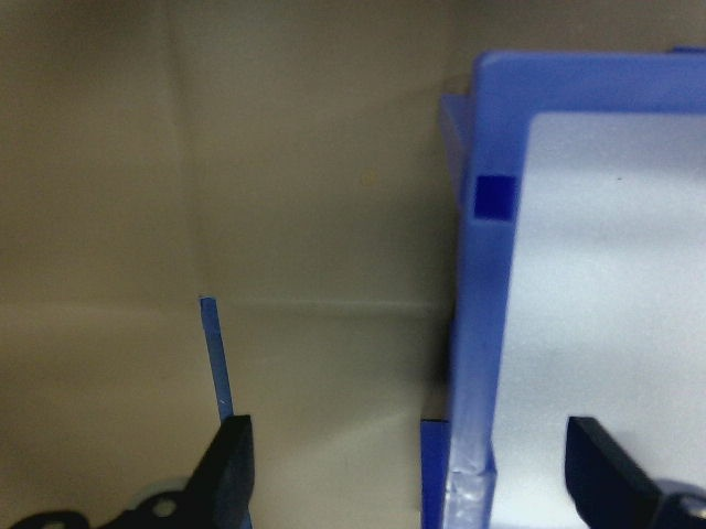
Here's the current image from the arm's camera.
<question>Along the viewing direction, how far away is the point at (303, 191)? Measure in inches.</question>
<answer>9.8 in.</answer>
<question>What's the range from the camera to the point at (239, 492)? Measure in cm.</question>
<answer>12.9 cm.</answer>
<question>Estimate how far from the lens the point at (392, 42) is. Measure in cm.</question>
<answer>21.9 cm.</answer>
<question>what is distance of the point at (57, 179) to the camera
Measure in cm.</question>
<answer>26.2 cm.</answer>
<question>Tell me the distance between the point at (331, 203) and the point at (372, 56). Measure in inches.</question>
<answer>2.7 in.</answer>
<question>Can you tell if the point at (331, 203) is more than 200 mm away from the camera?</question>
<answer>Yes.</answer>
